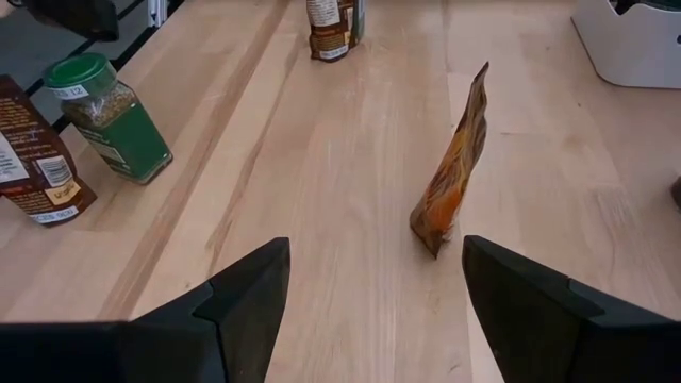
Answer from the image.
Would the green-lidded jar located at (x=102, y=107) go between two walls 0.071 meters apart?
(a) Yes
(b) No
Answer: a
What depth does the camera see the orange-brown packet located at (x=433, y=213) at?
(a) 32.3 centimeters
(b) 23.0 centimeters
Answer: b
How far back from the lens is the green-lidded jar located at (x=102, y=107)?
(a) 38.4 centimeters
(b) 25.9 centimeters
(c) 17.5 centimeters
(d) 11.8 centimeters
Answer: b
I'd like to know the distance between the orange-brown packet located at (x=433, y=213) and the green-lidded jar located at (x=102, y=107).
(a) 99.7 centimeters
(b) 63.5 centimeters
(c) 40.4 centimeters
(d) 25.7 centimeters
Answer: d
